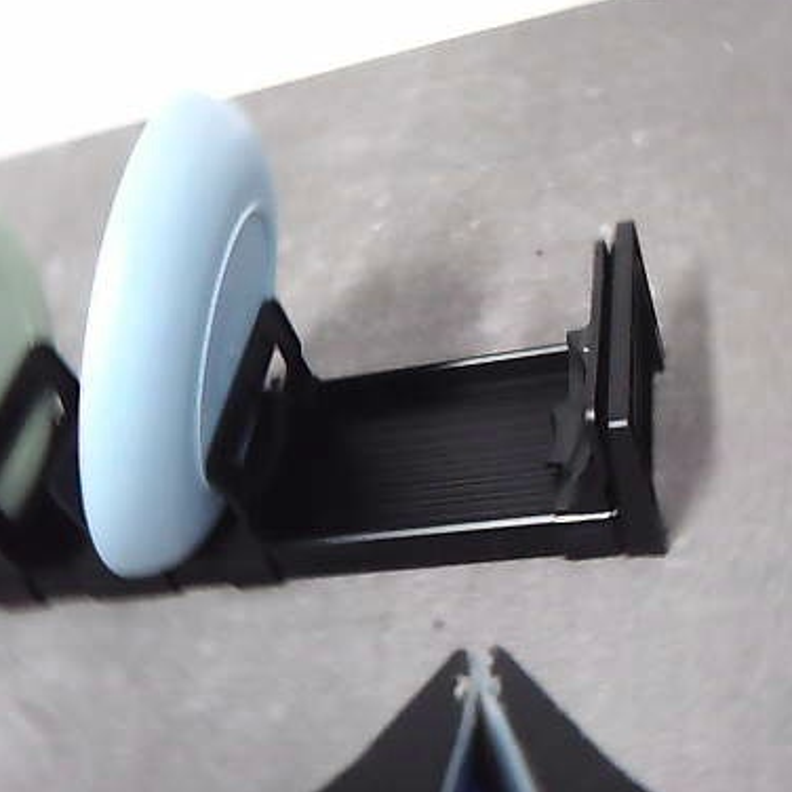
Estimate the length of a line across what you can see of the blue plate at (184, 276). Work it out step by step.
Actual size ~ 18.1 cm
Edges: (115, 571), (226, 104)
Size in the image = sqrt((226 - 115)**2 + (571 - 104)**2) = 480 px
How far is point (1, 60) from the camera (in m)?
0.80
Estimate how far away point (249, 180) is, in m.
0.37
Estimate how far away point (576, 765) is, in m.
0.10
